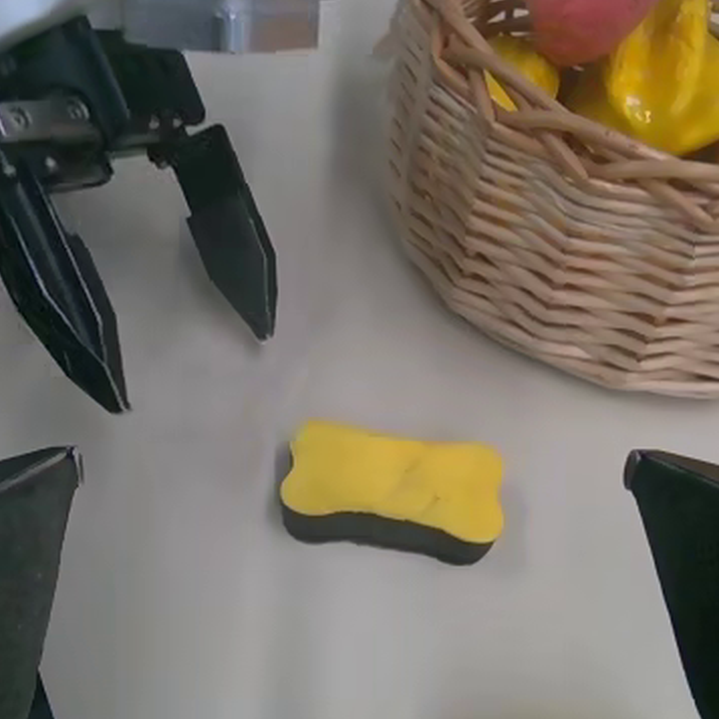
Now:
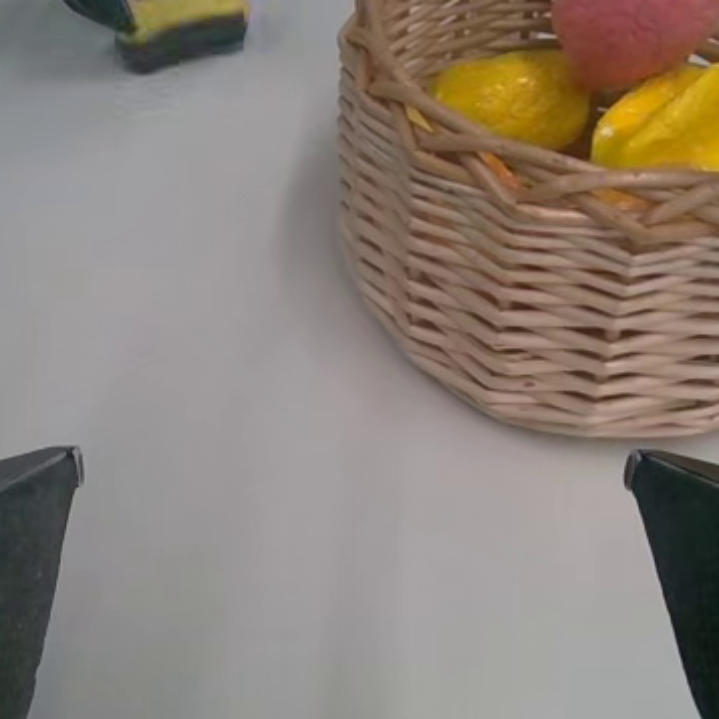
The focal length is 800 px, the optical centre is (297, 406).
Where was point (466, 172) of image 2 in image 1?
[541, 145]
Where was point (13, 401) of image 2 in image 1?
hidden
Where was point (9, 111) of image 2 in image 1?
hidden
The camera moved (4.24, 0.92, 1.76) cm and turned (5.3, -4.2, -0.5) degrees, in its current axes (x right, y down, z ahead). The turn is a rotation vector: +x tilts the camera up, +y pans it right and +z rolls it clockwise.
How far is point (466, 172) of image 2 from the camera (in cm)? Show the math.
In image 1: (541, 145)
Lens distortion: small
With the camera's turn undone = (541, 145) rotated by (-5.3, 4.2, 0.5) degrees = (601, 222)
Disparity in x = 601 - 466 = 135 px
Pixels from centre = 601 - 297 = 304 px
Depth = (focal length * move right - pixels from centre * move ahead) / disparity = (800 * 4.24 - 304 * 1.76) / 135 = (3392 - 535.04) / 135 = 2856.96 / 135 = 21.2 cm
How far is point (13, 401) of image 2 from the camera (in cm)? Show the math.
In image 1: hidden, so can't triangulate
Depth by eye ~ 28.7 cm
